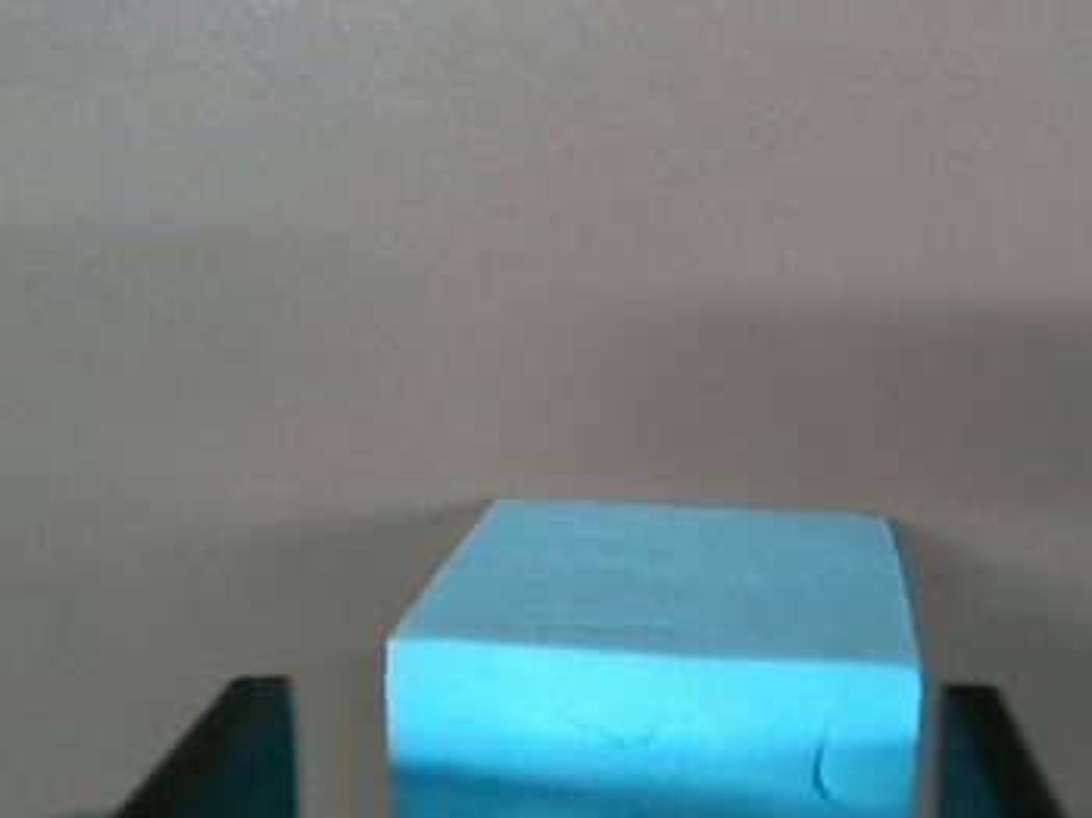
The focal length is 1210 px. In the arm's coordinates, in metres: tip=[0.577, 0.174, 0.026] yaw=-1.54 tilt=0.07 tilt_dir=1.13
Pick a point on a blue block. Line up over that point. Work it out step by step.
Blue block: pixel (653, 710)
Where the gripper would land: (627, 719)
Gap right in the image ≈ 0.006 m
Gap up in the image ≈ 0.014 m
Image right, in the arm's axes = (cos(yaw), sin(yaw)) = (cos(-1.54), sin(-1.54)) = (0.031, -1.000)
Image up, in the arm's axes = (-sin(yaw), cos(yaw)) = (1.000, 0.031)
Move = gap right × image right + gap up × image up = 0.006 × (0.031, -1.000) + 0.014 × (1.000, 0.031) = (0.014, -0.006) m
Target = tip + move = (0.577, 0.174) + (0.014, -0.006) = (0.591, 0.168) m
Length of the move = √(0.014² + (-0.006)²) = 0.015 m
Lined up to begin with (within 0.02 m)? 0.015 < 0.02, so yes
